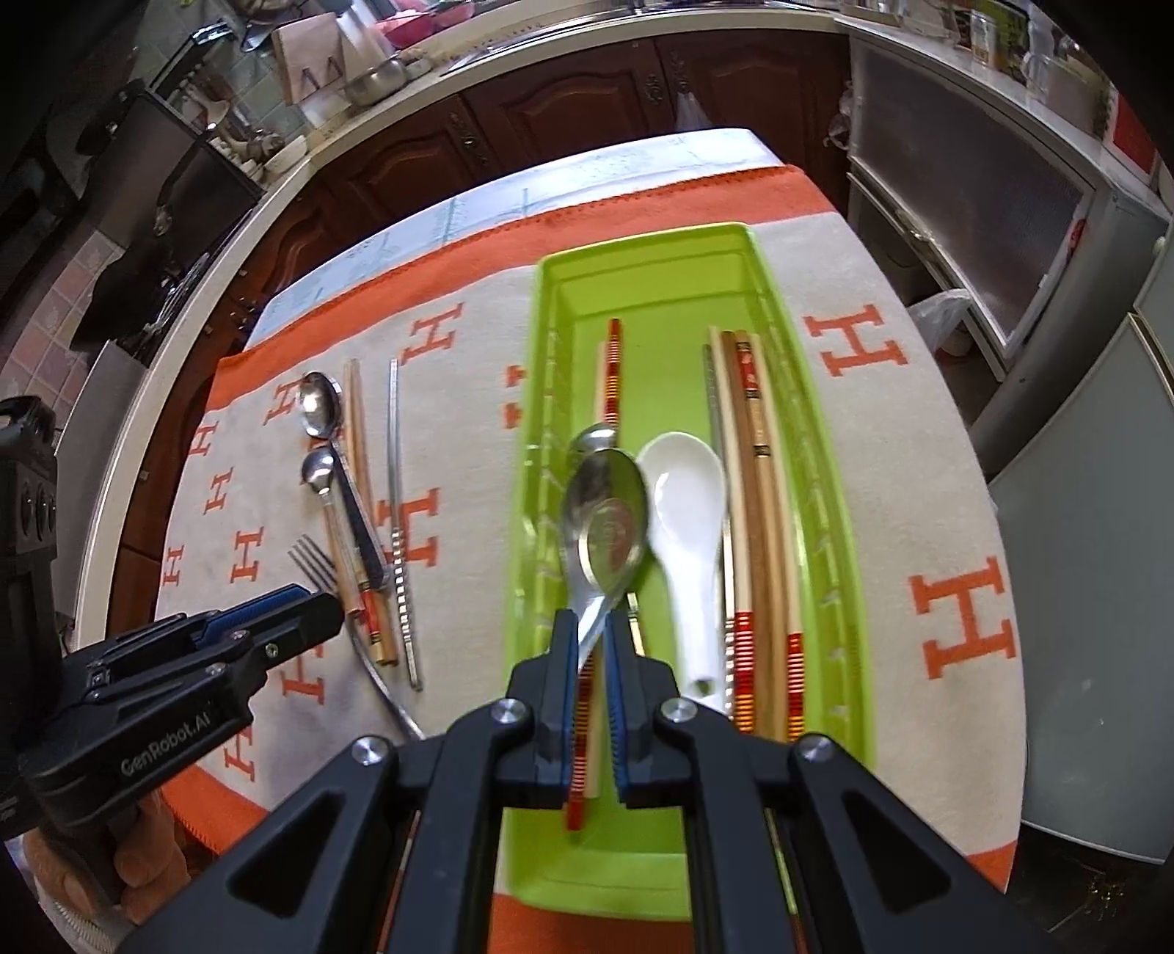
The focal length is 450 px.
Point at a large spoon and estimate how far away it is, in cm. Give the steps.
Location: (605, 505)
Edge pixels: (563, 558), (642, 558)
Apparent size = 642 - 563 = 79 px
True size ≈ 3.0 cm
Distance from the camera = focal length × true size / apparent size = 450 × 3.0 / 79 = 17.1 cm
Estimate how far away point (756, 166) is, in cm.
28.9
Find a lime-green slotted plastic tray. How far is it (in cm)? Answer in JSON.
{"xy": [679, 282], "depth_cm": 22.7}
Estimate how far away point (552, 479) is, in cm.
18.8
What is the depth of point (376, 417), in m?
0.275
